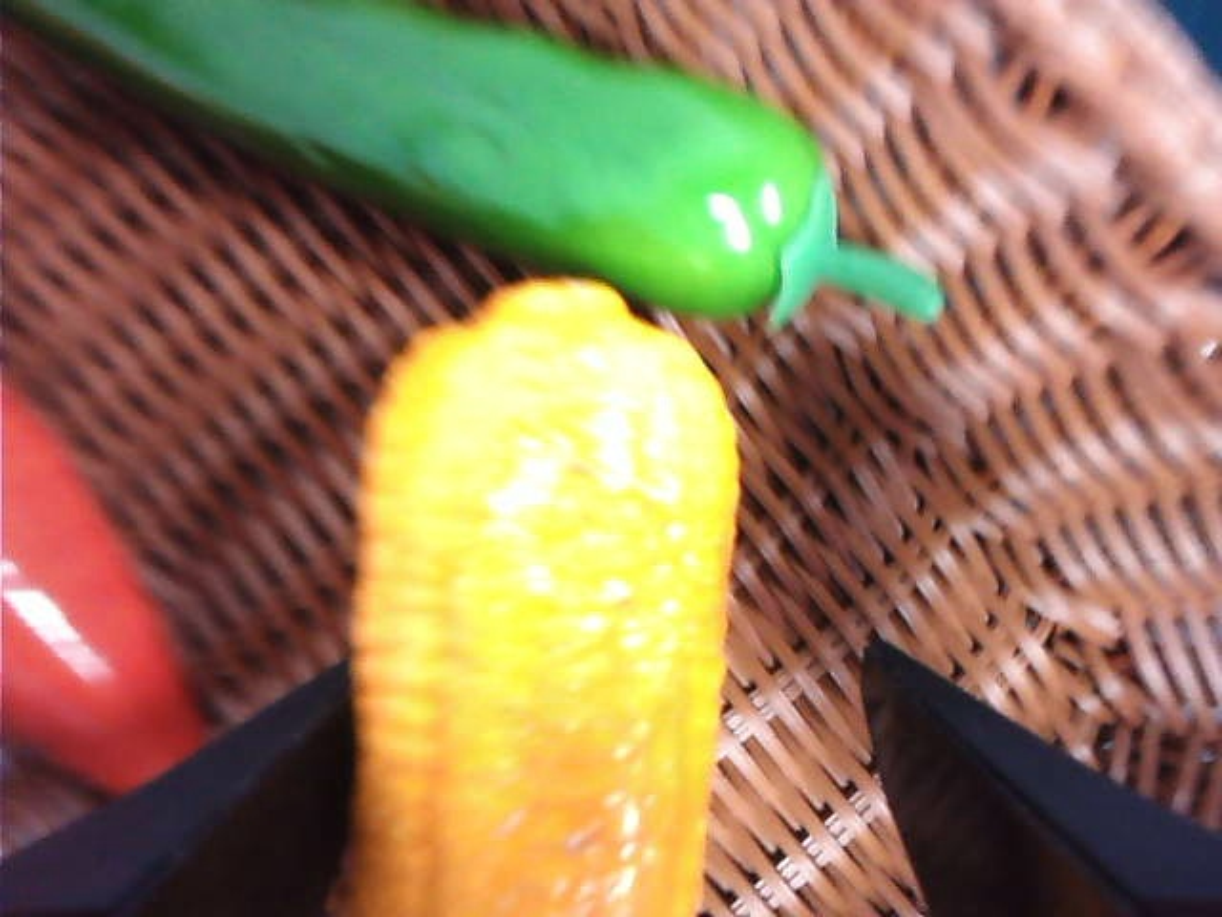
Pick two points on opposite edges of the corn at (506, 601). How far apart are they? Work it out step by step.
Actual size ~ 4.5 cm
Opposite edges: (355, 592), (727, 615)
Size in pixels = sqrt((727 - 355)**2 + (615 - 592)**2) = 373 px
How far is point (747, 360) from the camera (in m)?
0.146
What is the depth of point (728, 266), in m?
0.116
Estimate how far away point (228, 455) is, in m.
0.146
